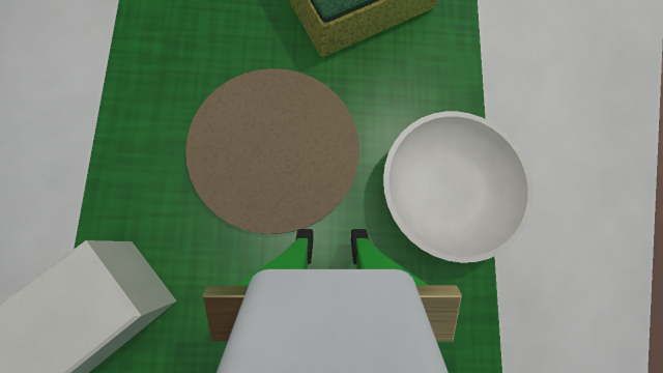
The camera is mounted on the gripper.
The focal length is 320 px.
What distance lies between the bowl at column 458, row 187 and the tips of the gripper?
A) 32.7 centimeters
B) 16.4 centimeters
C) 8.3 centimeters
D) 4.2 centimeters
C
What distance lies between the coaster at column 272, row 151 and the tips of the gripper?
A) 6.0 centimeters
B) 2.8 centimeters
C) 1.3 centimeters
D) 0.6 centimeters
A
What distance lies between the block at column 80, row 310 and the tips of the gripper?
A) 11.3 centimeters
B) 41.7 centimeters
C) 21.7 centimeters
A
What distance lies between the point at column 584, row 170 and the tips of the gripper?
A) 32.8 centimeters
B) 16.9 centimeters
B
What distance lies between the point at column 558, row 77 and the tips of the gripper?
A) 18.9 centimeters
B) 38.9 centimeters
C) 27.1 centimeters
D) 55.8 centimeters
A
